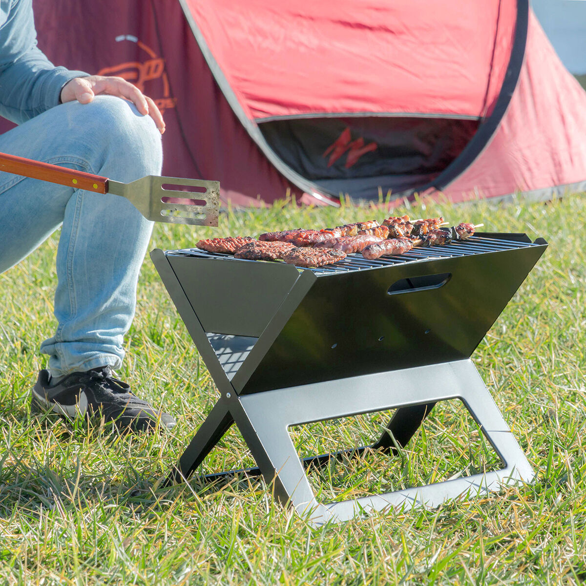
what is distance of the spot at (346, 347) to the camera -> 1.50 m
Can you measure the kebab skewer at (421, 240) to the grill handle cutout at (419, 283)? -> 0.06 m
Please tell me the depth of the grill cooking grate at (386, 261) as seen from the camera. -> 1.45 m
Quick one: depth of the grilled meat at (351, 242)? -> 1.59 m
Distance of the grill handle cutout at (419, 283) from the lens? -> 1.60 m
